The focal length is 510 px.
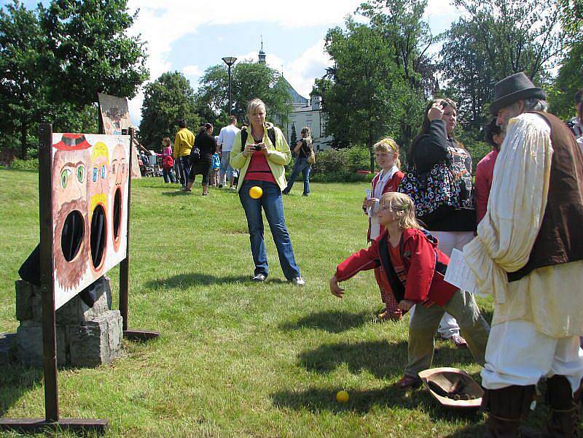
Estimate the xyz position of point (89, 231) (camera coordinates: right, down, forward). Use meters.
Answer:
(-1.41, 0.09, 3.55)

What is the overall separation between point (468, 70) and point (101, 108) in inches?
2151

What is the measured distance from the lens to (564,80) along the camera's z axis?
114ft

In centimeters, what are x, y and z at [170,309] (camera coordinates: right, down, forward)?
(-127, 95, 534)

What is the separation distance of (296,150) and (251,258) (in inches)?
347

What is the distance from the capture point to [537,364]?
2592 millimetres

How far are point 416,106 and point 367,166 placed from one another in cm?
1369

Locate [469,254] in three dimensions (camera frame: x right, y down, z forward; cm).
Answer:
(94, 19, 268)

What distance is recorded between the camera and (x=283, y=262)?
253 inches

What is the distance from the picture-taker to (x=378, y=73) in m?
38.1

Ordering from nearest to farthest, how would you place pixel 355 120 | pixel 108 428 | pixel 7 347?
1. pixel 108 428
2. pixel 7 347
3. pixel 355 120

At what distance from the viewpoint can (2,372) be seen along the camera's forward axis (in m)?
3.79

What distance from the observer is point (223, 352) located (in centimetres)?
426

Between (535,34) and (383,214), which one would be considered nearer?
(383,214)

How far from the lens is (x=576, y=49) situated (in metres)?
32.2

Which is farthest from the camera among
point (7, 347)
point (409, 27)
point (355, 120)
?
point (409, 27)

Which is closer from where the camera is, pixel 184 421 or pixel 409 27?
pixel 184 421

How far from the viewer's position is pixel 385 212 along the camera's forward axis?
3.49m

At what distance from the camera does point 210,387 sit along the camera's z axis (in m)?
3.61

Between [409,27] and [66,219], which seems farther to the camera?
[409,27]

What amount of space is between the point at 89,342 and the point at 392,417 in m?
2.32

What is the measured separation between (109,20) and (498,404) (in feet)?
65.2

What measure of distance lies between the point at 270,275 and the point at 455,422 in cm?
398
